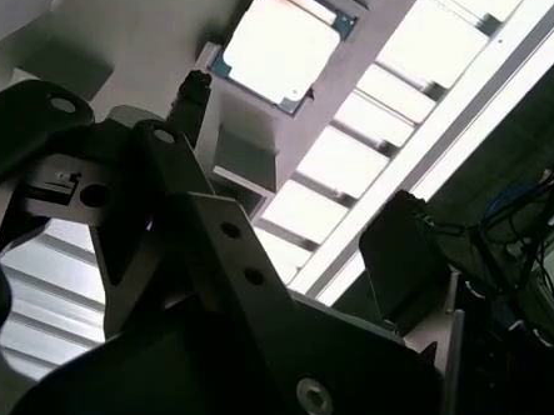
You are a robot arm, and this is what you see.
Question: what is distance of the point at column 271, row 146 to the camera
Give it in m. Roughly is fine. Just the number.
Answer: 0.27

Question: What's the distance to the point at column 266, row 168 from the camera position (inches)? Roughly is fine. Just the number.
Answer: 10

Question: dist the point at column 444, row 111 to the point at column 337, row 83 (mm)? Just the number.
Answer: 63

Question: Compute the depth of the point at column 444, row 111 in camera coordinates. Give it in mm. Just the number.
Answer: 264

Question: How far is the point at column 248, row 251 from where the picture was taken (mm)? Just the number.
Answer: 83

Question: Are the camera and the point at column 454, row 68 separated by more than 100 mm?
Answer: yes

